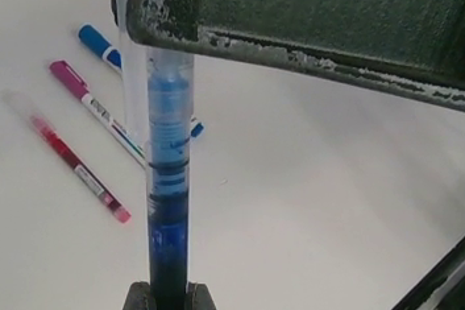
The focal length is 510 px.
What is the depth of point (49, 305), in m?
0.368
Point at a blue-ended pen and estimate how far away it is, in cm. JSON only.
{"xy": [90, 36], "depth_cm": 46.3}
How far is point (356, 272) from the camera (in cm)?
45.4
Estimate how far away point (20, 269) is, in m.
0.372
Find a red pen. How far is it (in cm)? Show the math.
Pixel: (23, 106)
Edge pixels: (9, 92), (129, 218)
Apparent size = √((129 − 9)² + (218 − 92)²) = 174 px
Real size ≈ 14.8 cm
Distance from the camera = focal length × real size ÷ apparent size = 510 × 14.8 ÷ 174 = 43.4 cm
